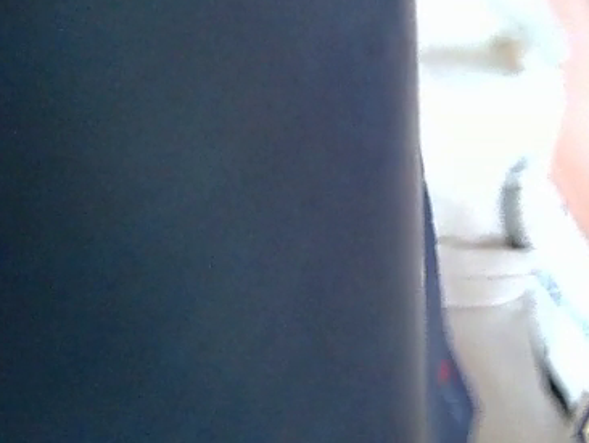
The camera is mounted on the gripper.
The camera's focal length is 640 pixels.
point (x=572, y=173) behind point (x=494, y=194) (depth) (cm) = 25.5
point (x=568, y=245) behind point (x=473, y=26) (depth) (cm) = 25.1
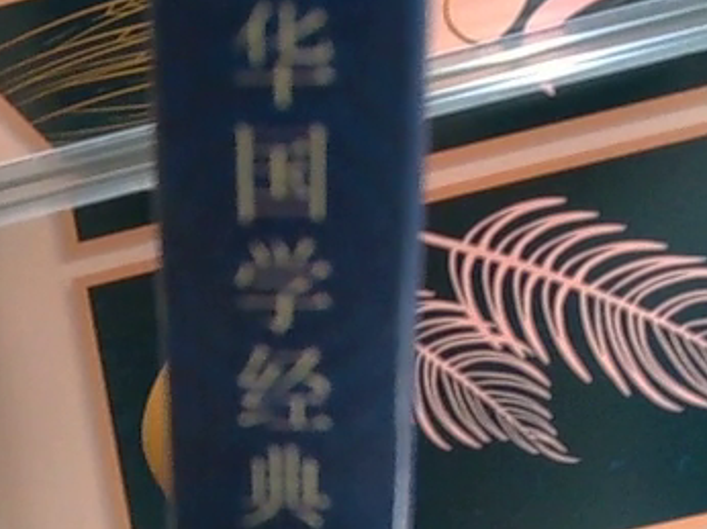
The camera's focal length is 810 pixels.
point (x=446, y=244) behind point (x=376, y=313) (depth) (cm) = 67.5
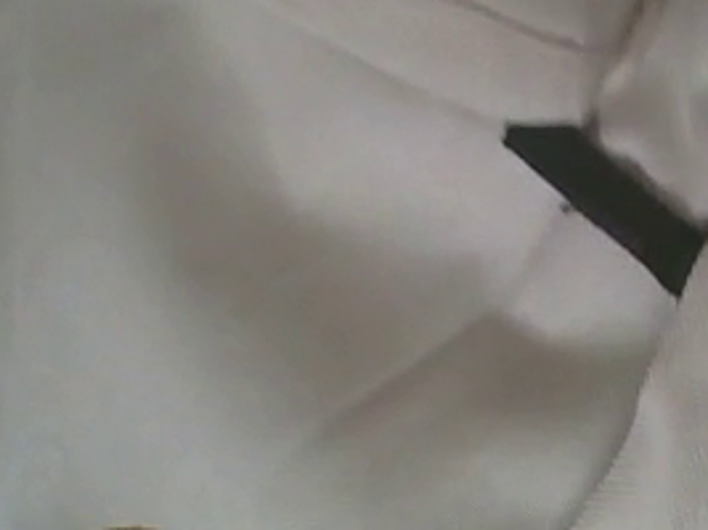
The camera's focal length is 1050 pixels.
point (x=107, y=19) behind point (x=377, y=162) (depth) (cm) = 8.2
